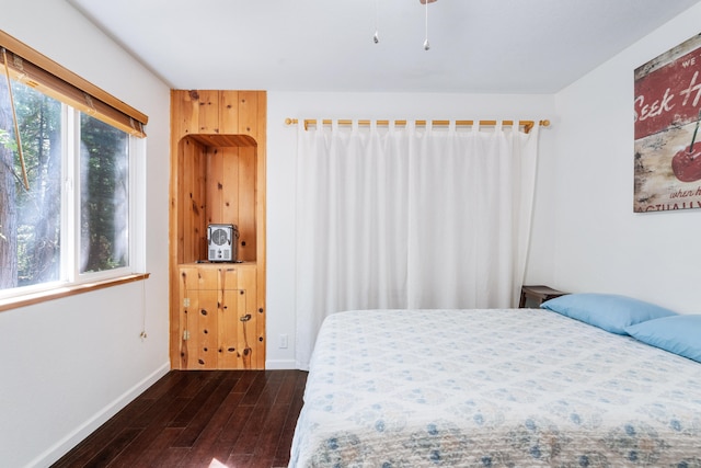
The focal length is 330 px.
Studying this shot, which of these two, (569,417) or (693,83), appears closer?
(569,417)

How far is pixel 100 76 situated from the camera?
6.93ft

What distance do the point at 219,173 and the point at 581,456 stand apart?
3.46m

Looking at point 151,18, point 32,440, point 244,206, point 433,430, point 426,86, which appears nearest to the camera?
point 433,430

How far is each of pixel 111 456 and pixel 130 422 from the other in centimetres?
34

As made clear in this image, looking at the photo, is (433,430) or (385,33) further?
(385,33)

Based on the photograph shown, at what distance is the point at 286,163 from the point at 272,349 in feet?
5.59

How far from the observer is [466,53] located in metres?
2.33

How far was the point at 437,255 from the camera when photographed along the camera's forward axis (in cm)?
296

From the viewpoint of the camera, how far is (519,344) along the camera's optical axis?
1.71 metres

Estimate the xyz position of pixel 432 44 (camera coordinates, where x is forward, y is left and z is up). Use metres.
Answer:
(2.22, -0.55, 1.29)

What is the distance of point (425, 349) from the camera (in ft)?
5.35

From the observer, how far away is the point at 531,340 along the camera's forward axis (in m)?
1.77

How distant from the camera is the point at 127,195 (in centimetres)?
252

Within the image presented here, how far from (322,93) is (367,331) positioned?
2.18 metres

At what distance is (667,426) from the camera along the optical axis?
1032 mm

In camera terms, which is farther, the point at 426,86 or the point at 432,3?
the point at 426,86

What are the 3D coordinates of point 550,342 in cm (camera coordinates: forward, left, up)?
(174, -106, -58)

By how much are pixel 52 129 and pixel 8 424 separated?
151cm

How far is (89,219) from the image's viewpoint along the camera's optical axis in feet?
7.01

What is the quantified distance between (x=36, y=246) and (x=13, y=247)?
15cm

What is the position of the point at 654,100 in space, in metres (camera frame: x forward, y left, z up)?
(2.04, -1.90, 0.83)

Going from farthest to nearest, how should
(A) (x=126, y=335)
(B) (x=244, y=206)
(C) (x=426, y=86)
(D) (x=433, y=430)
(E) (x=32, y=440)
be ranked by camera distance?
(B) (x=244, y=206)
(C) (x=426, y=86)
(A) (x=126, y=335)
(E) (x=32, y=440)
(D) (x=433, y=430)
